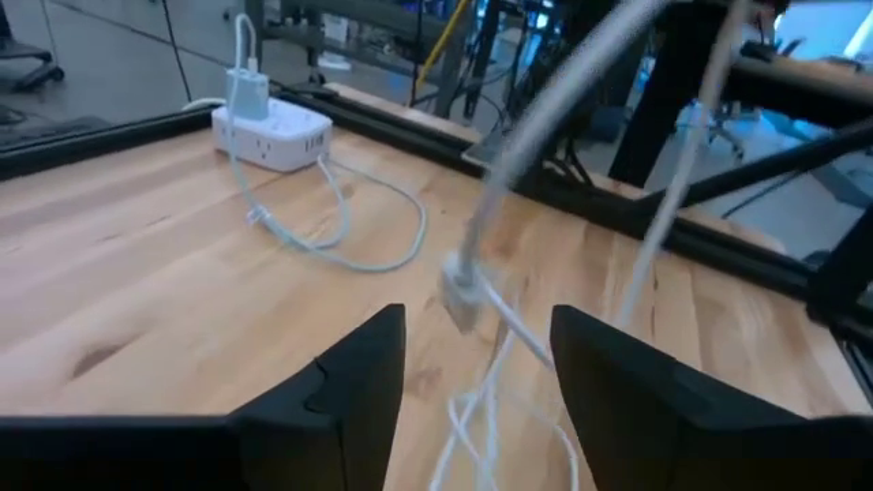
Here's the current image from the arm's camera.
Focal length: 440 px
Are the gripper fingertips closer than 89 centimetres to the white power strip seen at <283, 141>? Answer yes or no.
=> yes
